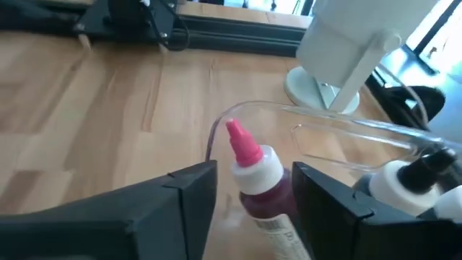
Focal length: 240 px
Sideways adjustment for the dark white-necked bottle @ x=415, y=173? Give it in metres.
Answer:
right by 0.075 metres
